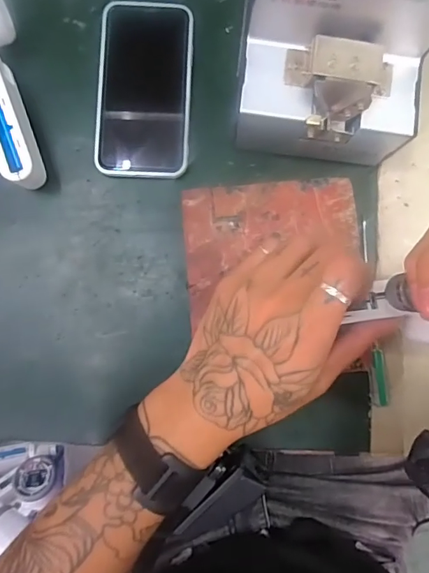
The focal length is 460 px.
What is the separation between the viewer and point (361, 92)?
28.4 centimetres

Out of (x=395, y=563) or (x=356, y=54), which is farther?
(x=395, y=563)

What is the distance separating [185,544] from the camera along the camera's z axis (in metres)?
0.468

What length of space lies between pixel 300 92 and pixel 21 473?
1.987ft

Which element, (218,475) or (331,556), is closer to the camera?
(218,475)

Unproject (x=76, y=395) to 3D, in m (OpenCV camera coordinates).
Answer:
(-0.105, 0.083, 0.366)

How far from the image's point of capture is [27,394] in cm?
36.5

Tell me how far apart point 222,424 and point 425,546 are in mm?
1034

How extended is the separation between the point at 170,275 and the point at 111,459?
143 millimetres

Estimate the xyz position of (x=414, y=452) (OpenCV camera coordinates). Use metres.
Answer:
(0.116, 0.095, 0.264)

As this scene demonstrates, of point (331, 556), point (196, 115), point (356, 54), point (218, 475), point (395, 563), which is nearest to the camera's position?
point (356, 54)

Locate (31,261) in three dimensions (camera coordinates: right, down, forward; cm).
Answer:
(-14.2, -2.0, 36.7)

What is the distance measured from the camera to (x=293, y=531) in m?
0.475

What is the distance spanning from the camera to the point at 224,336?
0.280m

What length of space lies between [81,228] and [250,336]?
0.179 meters

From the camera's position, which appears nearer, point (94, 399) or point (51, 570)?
point (51, 570)

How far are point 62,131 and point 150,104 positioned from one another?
0.076m

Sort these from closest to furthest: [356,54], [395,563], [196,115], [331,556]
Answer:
1. [356,54]
2. [196,115]
3. [331,556]
4. [395,563]

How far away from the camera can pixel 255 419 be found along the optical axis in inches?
11.08

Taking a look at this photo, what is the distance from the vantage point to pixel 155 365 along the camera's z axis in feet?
1.210

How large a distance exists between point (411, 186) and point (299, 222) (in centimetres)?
12.0

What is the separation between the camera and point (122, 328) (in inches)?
14.53

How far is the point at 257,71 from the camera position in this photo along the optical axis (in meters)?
0.297
